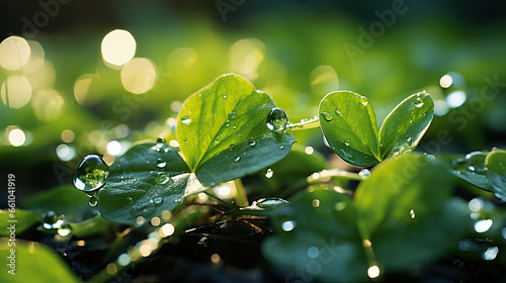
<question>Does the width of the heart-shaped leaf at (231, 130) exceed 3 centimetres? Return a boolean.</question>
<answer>False</answer>
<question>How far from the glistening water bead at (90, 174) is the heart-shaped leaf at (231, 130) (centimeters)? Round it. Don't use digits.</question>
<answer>Two centimetres.</answer>
